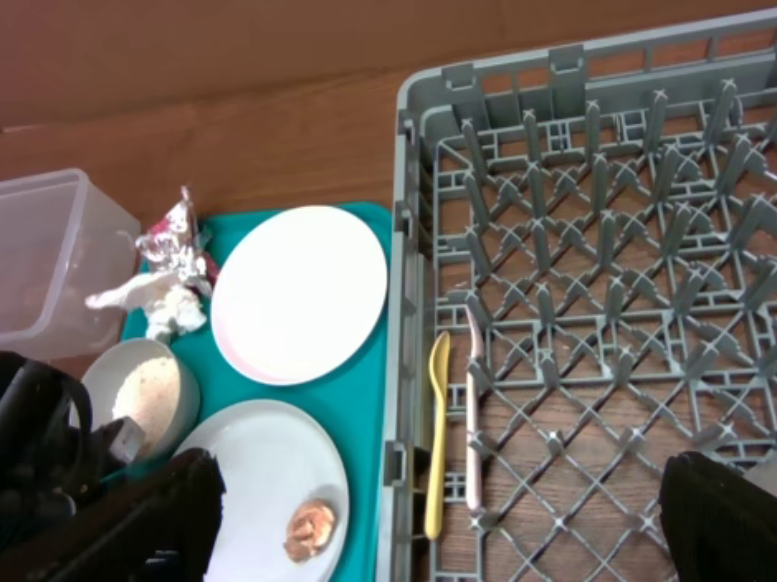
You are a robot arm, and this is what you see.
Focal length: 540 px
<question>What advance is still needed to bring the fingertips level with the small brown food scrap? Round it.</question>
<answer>Approx. 24cm</answer>
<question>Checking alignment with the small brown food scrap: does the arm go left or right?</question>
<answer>Left</answer>
